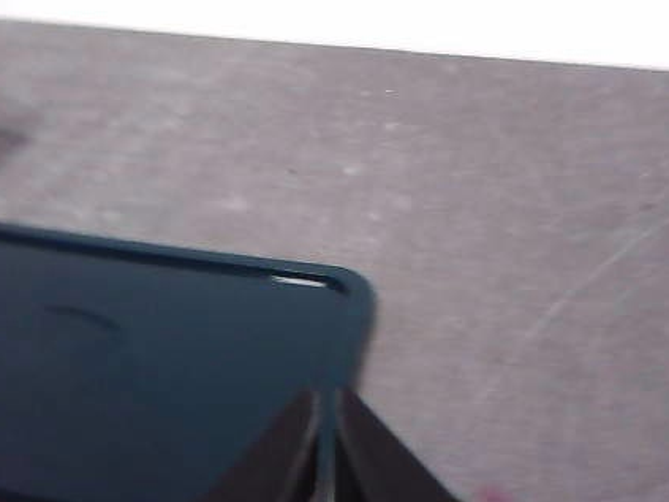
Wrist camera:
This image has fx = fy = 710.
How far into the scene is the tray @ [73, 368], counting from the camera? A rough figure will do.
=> Around 31 cm
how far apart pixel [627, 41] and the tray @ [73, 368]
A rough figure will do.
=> Around 58 cm
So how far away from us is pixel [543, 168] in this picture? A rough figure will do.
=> Around 49 cm
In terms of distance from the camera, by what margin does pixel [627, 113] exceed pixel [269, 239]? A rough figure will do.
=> Around 17 cm
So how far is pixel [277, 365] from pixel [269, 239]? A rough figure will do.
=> Around 11 cm
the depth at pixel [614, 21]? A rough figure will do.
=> Around 66 cm
